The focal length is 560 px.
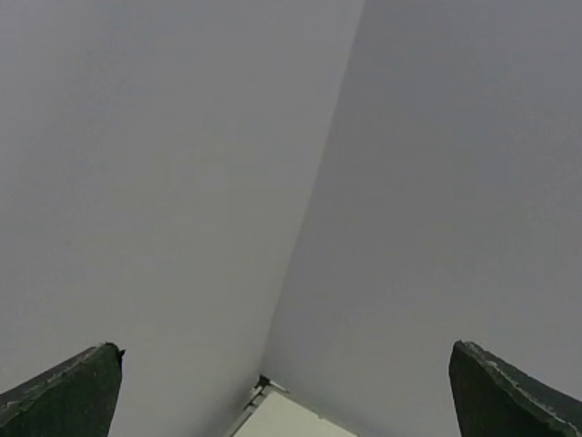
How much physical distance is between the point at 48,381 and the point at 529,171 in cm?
64.6

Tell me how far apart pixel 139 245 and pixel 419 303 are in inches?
17.36

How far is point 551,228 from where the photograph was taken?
26.12 inches

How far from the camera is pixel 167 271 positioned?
0.530 m

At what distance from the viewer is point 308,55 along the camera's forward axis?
0.613 m

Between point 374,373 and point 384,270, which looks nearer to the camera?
point 384,270

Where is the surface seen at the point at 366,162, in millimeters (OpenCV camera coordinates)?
(101, -74, 750)

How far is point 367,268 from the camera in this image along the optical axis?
797 millimetres

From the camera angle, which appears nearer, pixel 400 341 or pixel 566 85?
pixel 566 85

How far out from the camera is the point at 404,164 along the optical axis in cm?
72.6

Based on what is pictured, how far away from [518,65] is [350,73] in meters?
0.204

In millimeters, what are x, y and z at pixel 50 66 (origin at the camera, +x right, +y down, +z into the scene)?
(-131, -83, 319)

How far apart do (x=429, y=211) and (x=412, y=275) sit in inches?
3.86

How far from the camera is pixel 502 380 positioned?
0.355 ft

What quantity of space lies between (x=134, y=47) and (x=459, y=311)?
556 millimetres

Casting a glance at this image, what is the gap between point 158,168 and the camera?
1.485 ft

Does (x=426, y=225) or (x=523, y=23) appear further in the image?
(x=426, y=225)

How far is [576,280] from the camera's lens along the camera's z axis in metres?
0.666

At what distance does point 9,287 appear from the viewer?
1.174ft

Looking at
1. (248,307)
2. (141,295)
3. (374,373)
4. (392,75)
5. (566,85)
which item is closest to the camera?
(141,295)

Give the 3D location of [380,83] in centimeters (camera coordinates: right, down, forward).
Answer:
(11.3, -16.8, 71.0)

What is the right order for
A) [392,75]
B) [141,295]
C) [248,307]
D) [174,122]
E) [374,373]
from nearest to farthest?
[174,122], [141,295], [392,75], [248,307], [374,373]

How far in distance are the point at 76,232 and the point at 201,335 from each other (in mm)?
302
